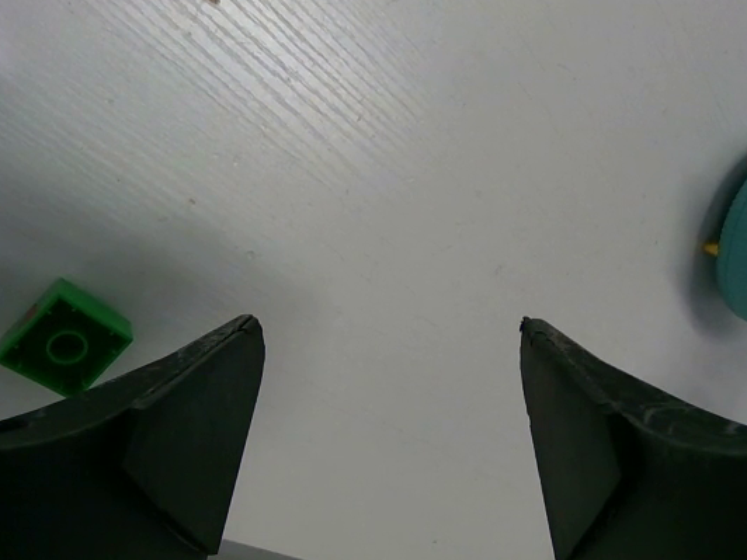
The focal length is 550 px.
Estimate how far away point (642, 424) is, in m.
0.08
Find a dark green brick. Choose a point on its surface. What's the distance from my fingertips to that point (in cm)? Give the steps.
Where the fingertips would meet: pixel (389, 329), depth ≈ 14.9 cm
Dark green brick: pixel (69, 336), depth ≈ 20.1 cm
Forward = object depth − fingertip depth = 20.1 − 14.9 = 5.2 cm
Right of the fingertips ≈ -12.0 cm
Down from the fingertips ≈ 0.8 cm
Total distance = √(forward² + right² + down²) = √(5.2² + (-12.0)² + 0.8²) = 13.1 cm
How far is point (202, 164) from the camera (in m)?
0.23
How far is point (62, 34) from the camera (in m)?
0.19
